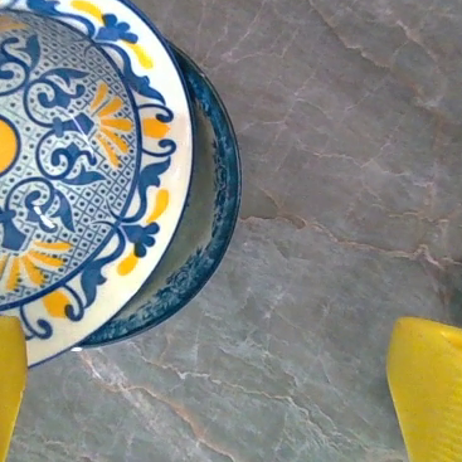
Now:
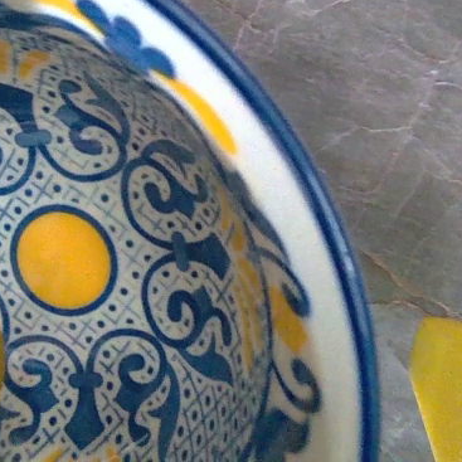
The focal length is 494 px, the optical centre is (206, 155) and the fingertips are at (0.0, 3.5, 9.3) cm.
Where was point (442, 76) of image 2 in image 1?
[299, 95]
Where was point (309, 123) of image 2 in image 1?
[233, 116]
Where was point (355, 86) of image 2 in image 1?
[256, 99]
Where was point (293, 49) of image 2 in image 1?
[226, 78]
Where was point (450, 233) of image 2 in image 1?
[304, 178]
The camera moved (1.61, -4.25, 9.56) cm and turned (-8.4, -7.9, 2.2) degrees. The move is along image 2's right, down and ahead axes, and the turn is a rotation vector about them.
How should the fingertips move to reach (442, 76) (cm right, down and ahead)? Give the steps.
Match in image 1: (299, 95)
Lens distortion: small
Corrected for the turn = (299, 95) rotated by (8.4, 7.9, -2.2) degrees = (372, 11)
Shift in x = 372 - 442 = -70 px
Pixels from centre = 372 - 206 = 166 px
Depth = (focal length * move right - pixels from centre * move ahead) / shift = (494 * 1.61 - 166 * 9.56) / (-70) = (795.34 - 1586.96) / (-70) = -791.62 / (-70) = 11.3 cm
Right of the camera = (x - centre x) * depth / focal length = (442 - 206) * 11.3 / 494 = 5.4 cm
Down from the camera = (y - centre y) * depth / focal length = (76 - 155) * 11.3 / 494 = -1.8 cm
Offset = (right, down, depth) - fingertips = (5.4, -1.8, 11.3) - (0.0, 3.5, 9.3) = (5.4, -5.3, 2.0) cm
Between the fingers? no
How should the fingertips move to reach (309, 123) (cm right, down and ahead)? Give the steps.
Match in image 1: (233, 116)
Lens distortion: small
Corrected for the turn = (233, 116) rotated by (8.4, 7.9, -2.2) degrees = (301, 38)
Shift in y = 38 - 123 = -85 px
Pixels from centre = 38 - 155 = -117 px
Depth = (focal length * move down - pixels from centre * move ahead) / shift = (494 * (-4.25) - (-117) * 9.56) / (-85) = (-2099.5 - (-1118.52)) / (-85) = -980.98 / (-85) = 11.5 cm
Right of the camera = (x - centre x) * depth / focal length = (309 - 206) * 11.5 / 494 = 2.4 cm
Down from the camera = (y - centre y) * depth / focal length = (123 - 155) * 11.5 / 494 = -0.7 cm
Offset = (right, down, depth) - fingertips = (2.4, -0.7, 11.5) - (0.0, 3.5, 9.3) = (2.4, -4.2, 2.2) cm
Between the fingers? no
